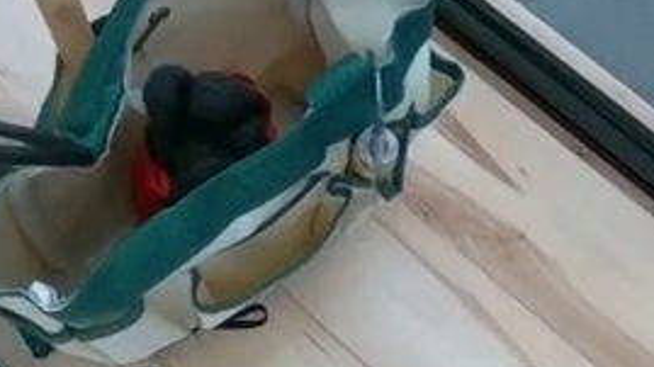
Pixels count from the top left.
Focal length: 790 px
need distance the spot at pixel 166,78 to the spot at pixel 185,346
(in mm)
140 mm.
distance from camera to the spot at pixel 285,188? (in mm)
266 mm.
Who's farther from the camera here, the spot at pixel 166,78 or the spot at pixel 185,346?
The spot at pixel 185,346.
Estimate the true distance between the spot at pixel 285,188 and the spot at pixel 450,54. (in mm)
222 mm.
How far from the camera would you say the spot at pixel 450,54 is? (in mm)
460 mm.
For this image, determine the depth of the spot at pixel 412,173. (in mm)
434 mm.
